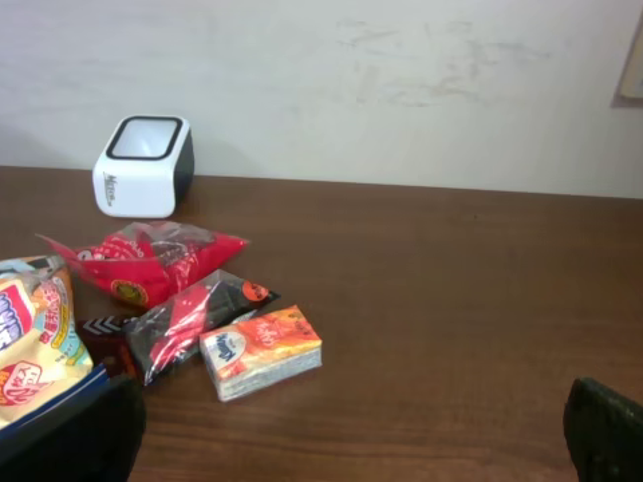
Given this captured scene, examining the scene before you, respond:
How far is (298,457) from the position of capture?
0.26 m

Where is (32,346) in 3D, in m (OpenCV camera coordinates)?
(-0.175, 0.064, 0.276)

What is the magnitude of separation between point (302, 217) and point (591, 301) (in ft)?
1.06

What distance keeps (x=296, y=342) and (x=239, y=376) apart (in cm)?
4.5

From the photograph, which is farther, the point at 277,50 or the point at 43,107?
the point at 43,107

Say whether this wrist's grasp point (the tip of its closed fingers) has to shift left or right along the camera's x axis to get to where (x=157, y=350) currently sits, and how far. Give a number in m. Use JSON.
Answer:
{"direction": "left", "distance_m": 0.121}

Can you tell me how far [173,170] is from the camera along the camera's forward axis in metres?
0.51

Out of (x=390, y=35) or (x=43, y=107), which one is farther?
(x=43, y=107)

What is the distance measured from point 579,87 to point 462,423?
0.49 metres

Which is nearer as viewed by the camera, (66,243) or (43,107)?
(66,243)

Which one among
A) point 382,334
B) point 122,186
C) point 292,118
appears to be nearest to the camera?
point 382,334

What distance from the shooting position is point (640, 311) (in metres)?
0.38

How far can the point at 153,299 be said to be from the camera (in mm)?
359

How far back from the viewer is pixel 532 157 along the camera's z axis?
1.965 ft

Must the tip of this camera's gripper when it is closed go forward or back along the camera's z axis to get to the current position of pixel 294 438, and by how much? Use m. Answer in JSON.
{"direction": "forward", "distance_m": 0.178}

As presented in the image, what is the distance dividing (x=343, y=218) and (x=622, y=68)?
1.350ft

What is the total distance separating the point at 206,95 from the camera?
592 mm

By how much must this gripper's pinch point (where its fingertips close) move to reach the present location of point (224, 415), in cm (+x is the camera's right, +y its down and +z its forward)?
(-6.9, 7.9, 19.3)

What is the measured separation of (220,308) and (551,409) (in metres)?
0.25

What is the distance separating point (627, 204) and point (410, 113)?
0.34m

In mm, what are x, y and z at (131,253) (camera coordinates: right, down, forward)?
(-156, 11, 371)

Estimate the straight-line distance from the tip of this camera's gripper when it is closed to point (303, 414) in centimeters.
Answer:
21.1

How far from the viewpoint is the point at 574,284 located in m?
0.42

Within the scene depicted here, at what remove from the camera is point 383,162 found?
62.0 cm

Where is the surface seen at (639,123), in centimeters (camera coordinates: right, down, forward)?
(43.9, -16.2, 56.3)

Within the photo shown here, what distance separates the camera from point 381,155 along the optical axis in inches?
24.22

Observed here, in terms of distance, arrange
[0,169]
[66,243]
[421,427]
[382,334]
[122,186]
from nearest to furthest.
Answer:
[421,427]
[382,334]
[66,243]
[122,186]
[0,169]
